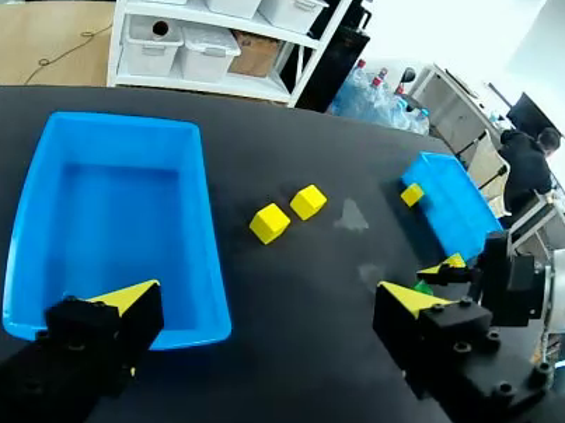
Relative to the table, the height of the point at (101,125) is 6 centimetres.
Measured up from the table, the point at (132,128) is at 6 centimetres.
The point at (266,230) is 2 centimetres above the table.
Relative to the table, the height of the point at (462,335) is 23 centimetres.
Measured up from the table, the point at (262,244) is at 0 centimetres.
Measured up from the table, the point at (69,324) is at 19 centimetres.
